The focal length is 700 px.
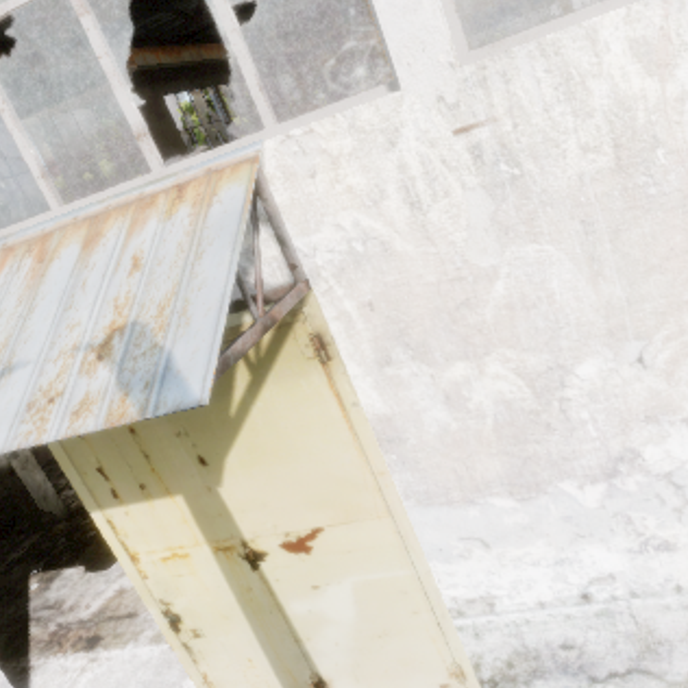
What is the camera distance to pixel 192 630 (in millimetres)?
6683

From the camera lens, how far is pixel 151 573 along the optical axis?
6.52 metres

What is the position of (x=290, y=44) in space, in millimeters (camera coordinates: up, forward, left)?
(11920, 28397, 1947)

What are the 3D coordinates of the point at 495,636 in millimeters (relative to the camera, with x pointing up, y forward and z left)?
(-2431, 5633, -1276)

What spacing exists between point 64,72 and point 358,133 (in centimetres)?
1457

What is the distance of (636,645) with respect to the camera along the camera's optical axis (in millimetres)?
5235

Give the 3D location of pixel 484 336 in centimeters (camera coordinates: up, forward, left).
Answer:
(5, 458, -96)

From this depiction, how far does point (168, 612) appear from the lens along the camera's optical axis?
21.9 ft

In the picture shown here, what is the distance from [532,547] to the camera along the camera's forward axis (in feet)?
16.9

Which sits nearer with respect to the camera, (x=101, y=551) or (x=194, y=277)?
(x=194, y=277)

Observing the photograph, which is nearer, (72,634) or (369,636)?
(369,636)

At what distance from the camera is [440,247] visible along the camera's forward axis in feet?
14.5

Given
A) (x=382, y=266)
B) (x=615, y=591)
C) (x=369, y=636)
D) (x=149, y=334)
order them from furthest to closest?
(x=369, y=636), (x=615, y=591), (x=382, y=266), (x=149, y=334)

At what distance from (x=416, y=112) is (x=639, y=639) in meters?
4.28

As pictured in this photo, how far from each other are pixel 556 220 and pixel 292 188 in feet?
5.55

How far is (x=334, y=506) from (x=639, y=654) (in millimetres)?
2696

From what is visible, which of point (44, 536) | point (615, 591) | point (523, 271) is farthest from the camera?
point (44, 536)

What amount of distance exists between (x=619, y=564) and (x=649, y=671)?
1101 millimetres

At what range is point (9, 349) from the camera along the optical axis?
14.8 feet

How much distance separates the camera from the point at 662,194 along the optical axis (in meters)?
3.87

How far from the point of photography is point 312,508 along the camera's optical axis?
18.5 ft

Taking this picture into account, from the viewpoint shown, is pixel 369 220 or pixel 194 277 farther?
pixel 369 220

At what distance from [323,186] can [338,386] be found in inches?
56.6
